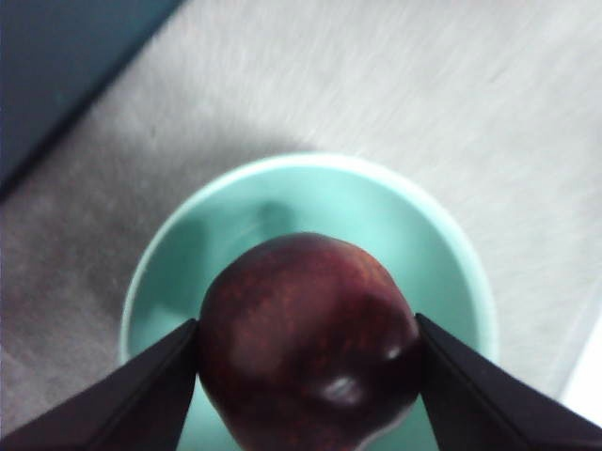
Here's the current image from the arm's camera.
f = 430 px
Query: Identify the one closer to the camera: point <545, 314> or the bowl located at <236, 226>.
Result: the bowl located at <236, 226>
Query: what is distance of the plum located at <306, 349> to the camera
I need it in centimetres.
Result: 9.5 cm
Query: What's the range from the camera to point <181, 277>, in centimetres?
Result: 16.5 cm
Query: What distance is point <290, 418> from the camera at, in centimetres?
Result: 9.4 cm
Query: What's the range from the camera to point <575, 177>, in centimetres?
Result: 22.9 cm
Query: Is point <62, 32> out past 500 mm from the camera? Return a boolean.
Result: false
